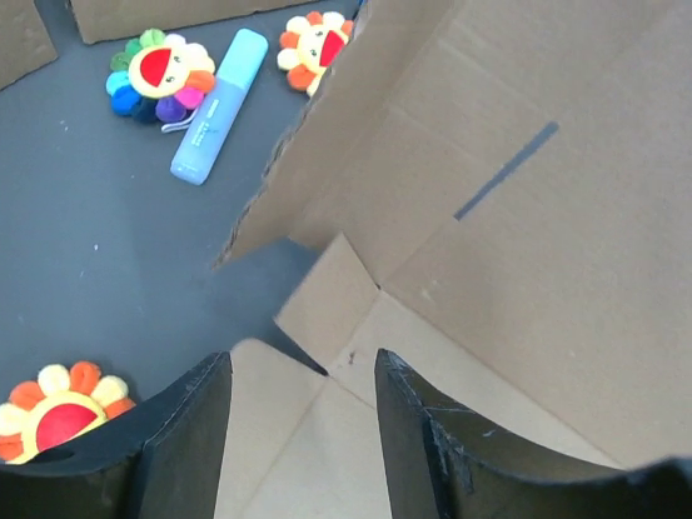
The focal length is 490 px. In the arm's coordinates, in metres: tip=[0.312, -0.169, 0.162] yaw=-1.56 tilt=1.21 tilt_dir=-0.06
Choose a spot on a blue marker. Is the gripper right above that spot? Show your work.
Blue marker: at (219, 105)
Spot straight below the gripper: (258, 413)
Error right in the image ≈ -0.034 m
Error up in the image ≈ 0.192 m
Image right, in the arm's axes = (cos(yaw), sin(yaw)) = (cos(-1.56), sin(-1.56)) = (0.011, -1.000)
Image up, in the arm's axes = (-sin(yaw), cos(yaw)) = (1.000, 0.011)
Move = error right * image right + error up * image up = -0.034 * (0.011, -1.000) + 0.192 * (1.000, 0.011) = (0.192, 0.036) m
Target = tip + move = (0.312, -0.169) + (0.192, 0.036) = (0.504, -0.133) m
Distance to move = sqrt(0.192^2 + 0.036^2) = 0.195 m
Lined up (within 0.02 m)? 0.195 >= 0.02, so no
